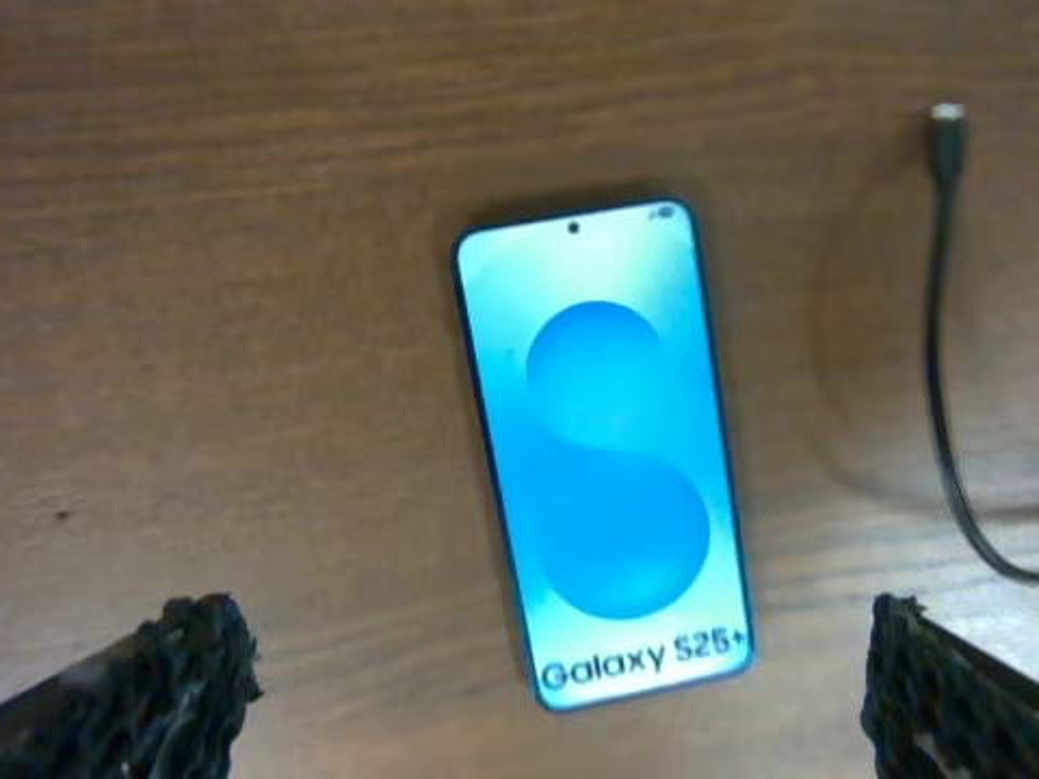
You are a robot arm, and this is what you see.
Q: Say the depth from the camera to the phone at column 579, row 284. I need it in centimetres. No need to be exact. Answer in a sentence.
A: The distance between the lens and the phone at column 579, row 284 is 21 cm.
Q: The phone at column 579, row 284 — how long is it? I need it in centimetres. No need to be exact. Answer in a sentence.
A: At full length, the phone at column 579, row 284 measures close to 16 cm.
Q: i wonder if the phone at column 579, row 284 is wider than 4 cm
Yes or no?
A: yes
